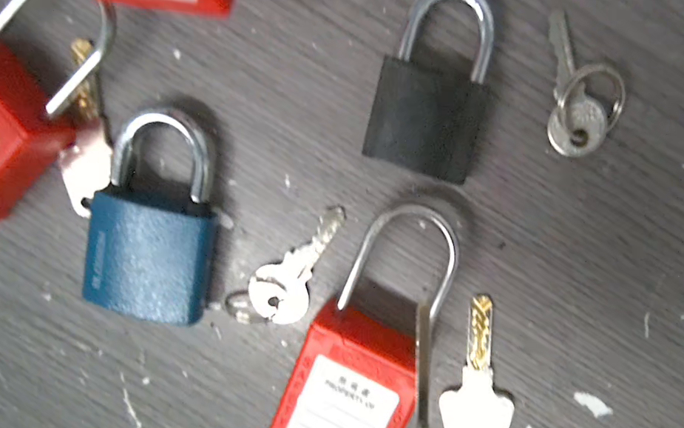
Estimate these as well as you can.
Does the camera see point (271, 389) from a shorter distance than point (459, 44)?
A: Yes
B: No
B: No
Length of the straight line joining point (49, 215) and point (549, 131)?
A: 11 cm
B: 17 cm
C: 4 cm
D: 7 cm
B: 17 cm
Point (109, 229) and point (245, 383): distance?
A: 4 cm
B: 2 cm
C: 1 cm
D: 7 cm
D: 7 cm
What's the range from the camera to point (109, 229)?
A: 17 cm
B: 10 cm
A: 17 cm
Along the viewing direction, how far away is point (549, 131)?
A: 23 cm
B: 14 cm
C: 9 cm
B: 14 cm
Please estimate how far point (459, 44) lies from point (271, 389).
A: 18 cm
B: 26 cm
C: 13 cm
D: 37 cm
C: 13 cm
